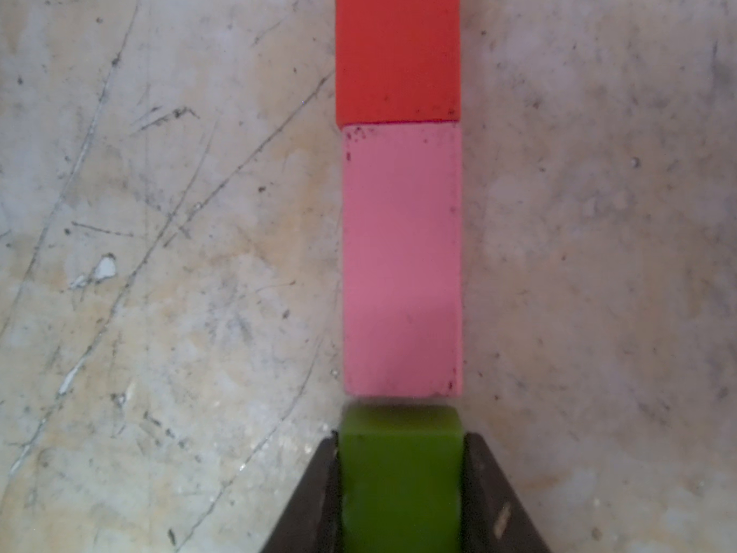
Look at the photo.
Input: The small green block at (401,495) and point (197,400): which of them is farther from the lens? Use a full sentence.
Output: Looking at the small green block at (401,495) and point (197,400), the one further back is point (197,400).
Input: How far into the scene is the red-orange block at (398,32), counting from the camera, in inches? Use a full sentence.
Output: The depth of the red-orange block at (398,32) is 3.3 inches.
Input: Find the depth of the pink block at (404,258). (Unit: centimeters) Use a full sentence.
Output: From where the picture was taken, the pink block at (404,258) is about 8.6 centimeters away.
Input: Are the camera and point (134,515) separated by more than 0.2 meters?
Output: no
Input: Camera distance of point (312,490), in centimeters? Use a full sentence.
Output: In camera coordinates, point (312,490) has a depth of 7.7 centimeters.
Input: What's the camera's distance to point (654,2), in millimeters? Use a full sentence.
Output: The depth of point (654,2) is 87 millimeters.
